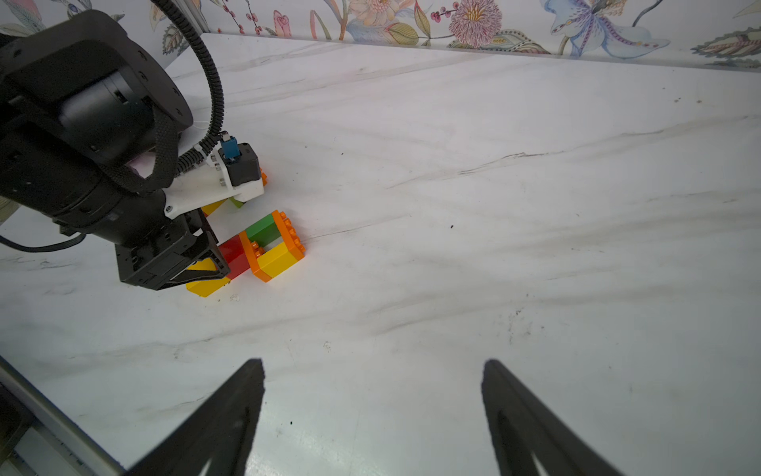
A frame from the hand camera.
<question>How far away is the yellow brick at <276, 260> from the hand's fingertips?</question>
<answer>10.1 inches, roughly.</answer>
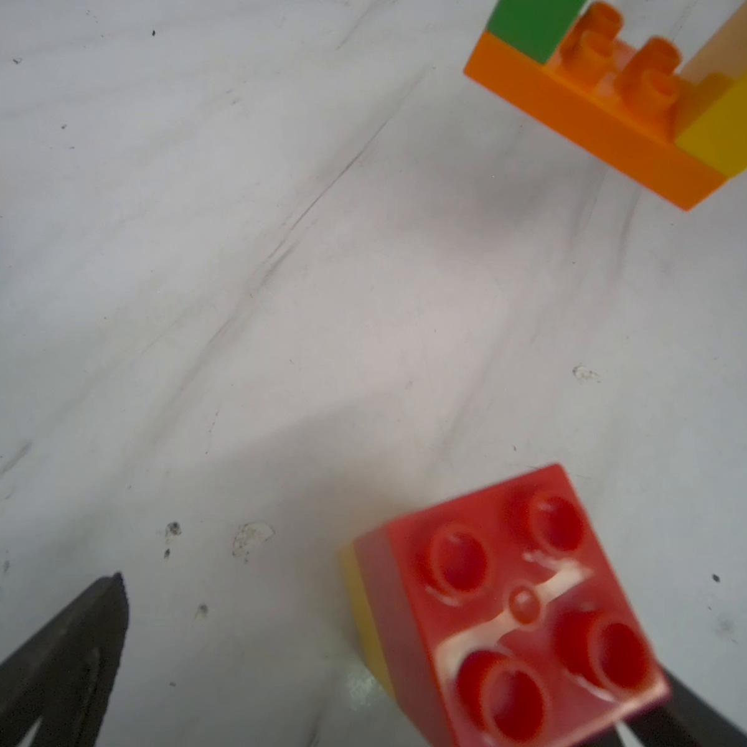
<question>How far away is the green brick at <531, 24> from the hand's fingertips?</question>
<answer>5.0 inches, roughly.</answer>
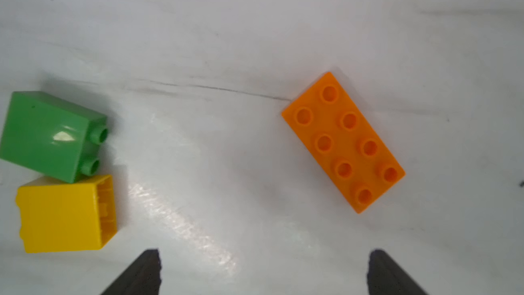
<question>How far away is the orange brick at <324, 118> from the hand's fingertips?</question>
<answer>2.8 inches, roughly.</answer>
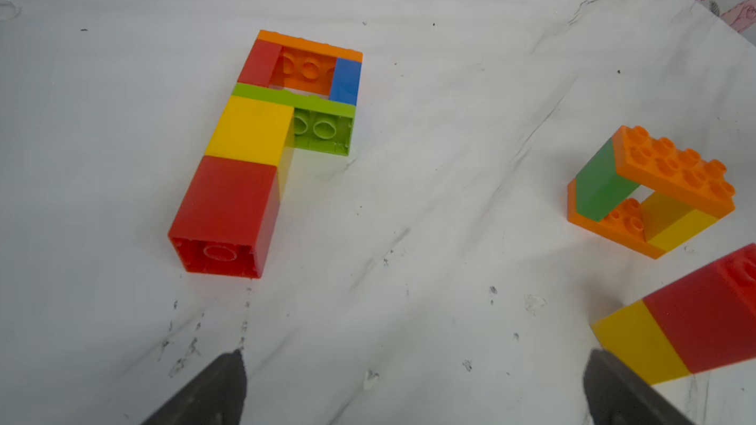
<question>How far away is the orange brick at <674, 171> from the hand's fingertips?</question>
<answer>6.7 inches, roughly.</answer>
